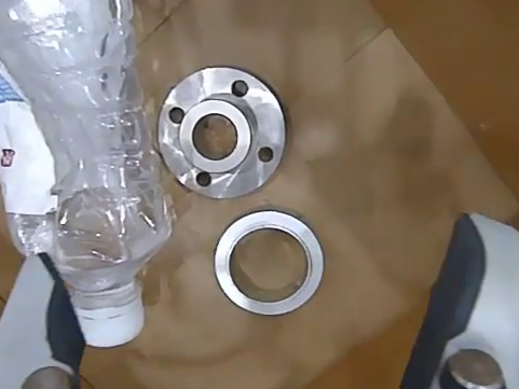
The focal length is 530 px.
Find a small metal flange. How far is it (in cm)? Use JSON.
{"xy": [219, 91], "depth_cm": 22.5}
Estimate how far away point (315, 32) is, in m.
0.221
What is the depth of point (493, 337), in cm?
8.6
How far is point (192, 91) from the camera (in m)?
0.224
